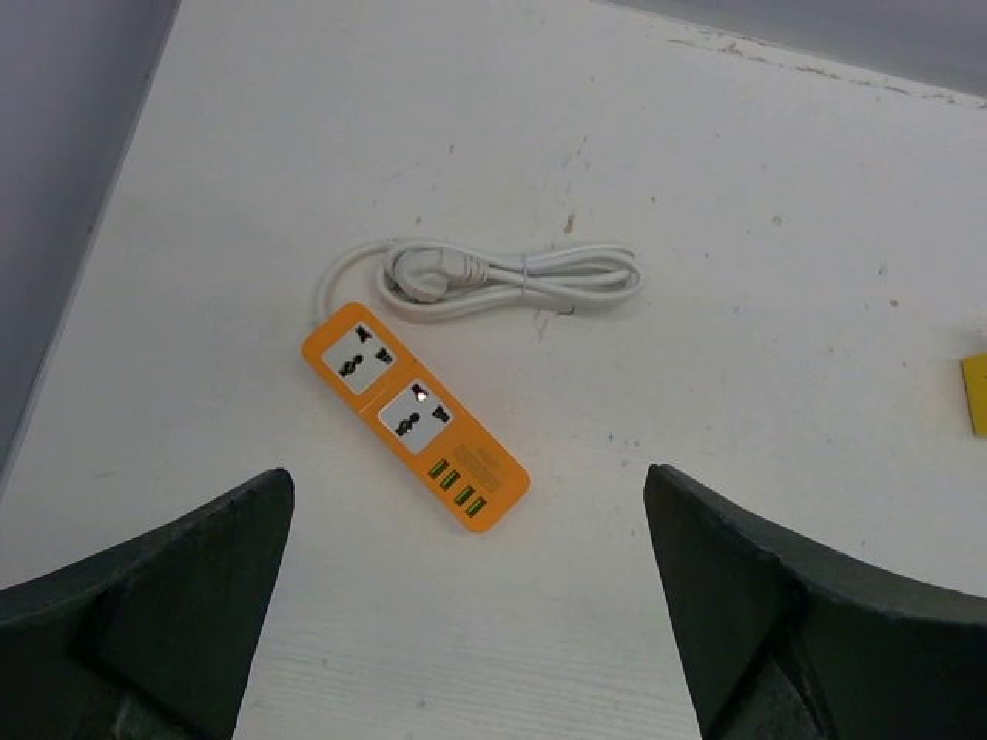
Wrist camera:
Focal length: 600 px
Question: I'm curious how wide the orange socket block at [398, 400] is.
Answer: 4.7 cm.

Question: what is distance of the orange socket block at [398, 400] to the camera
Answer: 35.9 cm.

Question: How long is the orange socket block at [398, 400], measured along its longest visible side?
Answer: 15.7 cm.

